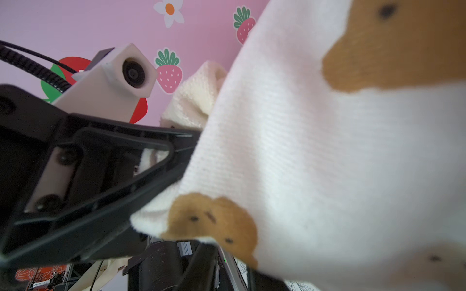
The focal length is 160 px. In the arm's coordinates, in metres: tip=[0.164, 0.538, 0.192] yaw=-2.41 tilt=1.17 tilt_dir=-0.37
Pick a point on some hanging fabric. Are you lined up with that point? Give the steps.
Hanging fabric: pixel (315, 151)
Where the gripper would land if it went straight down: (231, 236)
Gap right in the picture ≈ 0.063 m
Gap up in the picture ≈ 0.021 m
Picture right, in the arm's axes = (cos(yaw), sin(yaw)) = (cos(-2.41), sin(-2.41)) = (-0.744, -0.668)
Picture up, in the arm's axes = (-sin(yaw), cos(yaw)) = (0.668, -0.744)
Move = gap right * picture right + gap up * picture up = 0.063 * (-0.744, -0.668) + 0.021 * (0.668, -0.744) = (-0.033, -0.058) m
Target = tip + move = (0.164, 0.538) + (-0.033, -0.058) = (0.131, 0.480) m
Distance to move = sqrt((-0.033)^2 + (-0.058)^2) = 0.067 m
Lined up (within 0.02 m)? 0.067 >= 0.02, so no
